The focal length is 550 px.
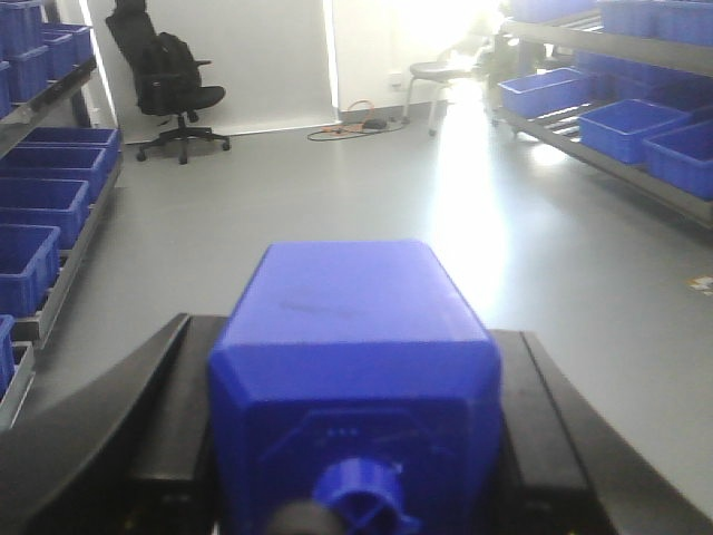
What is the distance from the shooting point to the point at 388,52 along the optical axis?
418.5 centimetres

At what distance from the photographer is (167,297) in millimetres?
2119

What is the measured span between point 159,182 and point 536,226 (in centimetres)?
224.6

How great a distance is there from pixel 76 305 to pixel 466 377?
2.32 m

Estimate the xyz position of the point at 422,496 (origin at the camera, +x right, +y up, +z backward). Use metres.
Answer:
(0.011, -0.035, -0.076)

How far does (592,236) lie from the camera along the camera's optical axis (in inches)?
87.74

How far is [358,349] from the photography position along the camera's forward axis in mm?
78

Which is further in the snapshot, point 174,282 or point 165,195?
point 165,195

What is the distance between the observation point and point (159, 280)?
7.395ft

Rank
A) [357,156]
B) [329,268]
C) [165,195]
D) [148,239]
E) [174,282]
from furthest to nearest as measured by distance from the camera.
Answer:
[357,156] → [165,195] → [148,239] → [174,282] → [329,268]

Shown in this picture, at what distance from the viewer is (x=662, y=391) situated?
1.39m

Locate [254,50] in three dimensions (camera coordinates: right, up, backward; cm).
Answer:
(-65.3, 142.9, -407.6)

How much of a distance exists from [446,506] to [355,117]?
437.7cm

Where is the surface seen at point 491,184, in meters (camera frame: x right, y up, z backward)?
(0.787, 0.311, -2.897)

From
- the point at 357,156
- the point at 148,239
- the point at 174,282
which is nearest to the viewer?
the point at 174,282

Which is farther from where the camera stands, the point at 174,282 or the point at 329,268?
the point at 174,282

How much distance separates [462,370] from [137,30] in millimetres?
4133

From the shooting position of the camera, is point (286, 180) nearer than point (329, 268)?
No

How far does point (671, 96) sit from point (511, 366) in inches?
123.62

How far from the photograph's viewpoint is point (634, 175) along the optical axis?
7.835ft

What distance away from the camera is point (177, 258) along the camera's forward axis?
2.43 metres

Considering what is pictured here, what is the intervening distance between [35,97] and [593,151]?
2394 mm

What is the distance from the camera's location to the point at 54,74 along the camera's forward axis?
221.7cm
